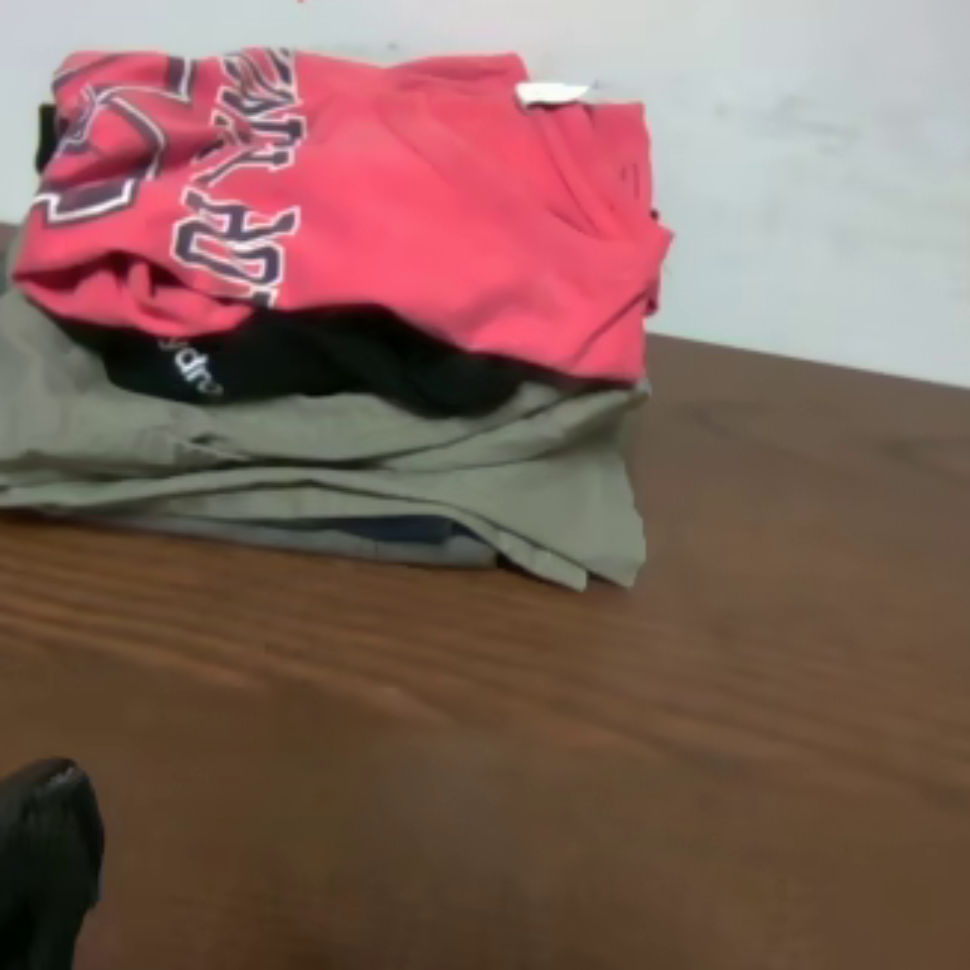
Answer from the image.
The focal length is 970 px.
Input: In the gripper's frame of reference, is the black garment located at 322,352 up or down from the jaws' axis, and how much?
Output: For the arm to point straight at the black garment located at 322,352, its up/down shift in the gripper's own frame is 5.1cm down.
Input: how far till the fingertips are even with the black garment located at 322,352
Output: 27.5cm from the fingertips.
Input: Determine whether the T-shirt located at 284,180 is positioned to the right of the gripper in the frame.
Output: No
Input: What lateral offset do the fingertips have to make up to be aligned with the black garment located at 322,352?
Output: Roughly 8.9cm to the left for the black garment located at 322,352.
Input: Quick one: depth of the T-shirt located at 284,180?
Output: Around 36.5cm.
